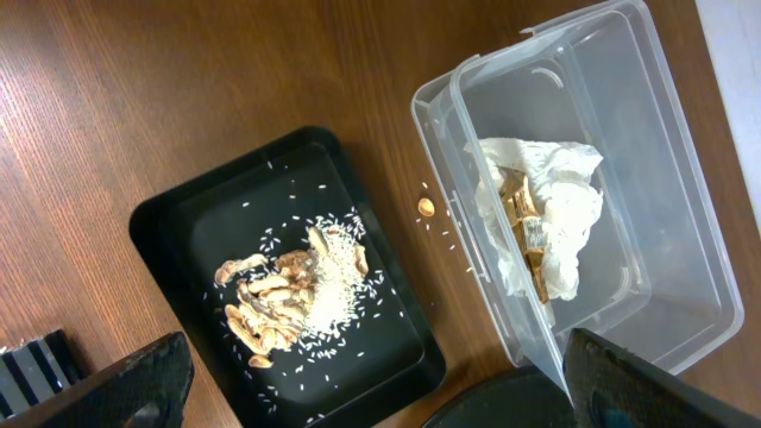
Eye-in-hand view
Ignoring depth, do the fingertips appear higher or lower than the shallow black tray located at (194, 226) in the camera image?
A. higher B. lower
B.
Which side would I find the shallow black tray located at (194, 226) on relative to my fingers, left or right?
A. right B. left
B.
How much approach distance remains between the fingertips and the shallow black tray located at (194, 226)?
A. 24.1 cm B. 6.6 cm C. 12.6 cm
A.
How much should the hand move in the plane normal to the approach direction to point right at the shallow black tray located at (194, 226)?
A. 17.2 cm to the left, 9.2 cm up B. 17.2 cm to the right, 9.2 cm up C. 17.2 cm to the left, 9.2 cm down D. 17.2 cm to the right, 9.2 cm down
C.
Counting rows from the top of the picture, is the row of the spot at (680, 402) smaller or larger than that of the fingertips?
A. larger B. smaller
A.
